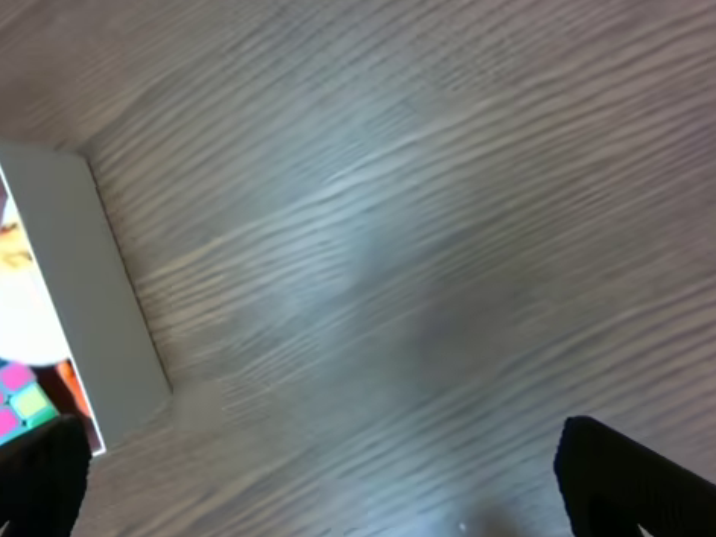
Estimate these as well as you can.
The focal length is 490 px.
Say the depth of the point at (126, 15). Answer in a sentence.
The estimated depth of the point at (126, 15) from the camera is 0.338 m.
How much distance separates the camera from the point at (336, 489)? Tell me briefly.
The camera depth at the point at (336, 489) is 0.354 m.
what depth is the point at (620, 323) at
Answer in a sentence.
The z-distance from the camera to the point at (620, 323) is 0.333 m.
depth from camera for the point at (209, 332)
Answer in a sentence.
The distance between the lens and the point at (209, 332) is 0.351 m.
Are the camera and the point at (440, 125) separated by more than 0.16 m?
Yes
depth from camera for the point at (181, 443)
Answer in a sentence.
The z-distance from the camera to the point at (181, 443) is 0.359 m.
Compute the depth of the point at (367, 236) in camera coordinates. Tell me briefly.
The camera depth at the point at (367, 236) is 0.339 m.
